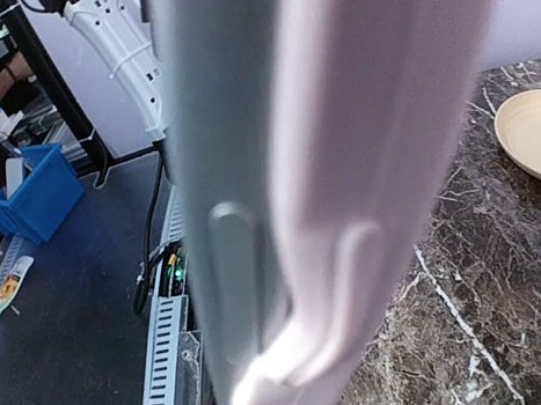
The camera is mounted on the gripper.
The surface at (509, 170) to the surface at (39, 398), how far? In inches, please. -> 25.9 in
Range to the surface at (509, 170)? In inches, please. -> 17.4 in
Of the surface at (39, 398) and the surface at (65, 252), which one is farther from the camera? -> the surface at (65, 252)
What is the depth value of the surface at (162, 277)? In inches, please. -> 19.3 in
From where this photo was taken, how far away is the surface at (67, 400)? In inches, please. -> 15.4 in
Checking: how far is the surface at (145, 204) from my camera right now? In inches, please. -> 24.0 in
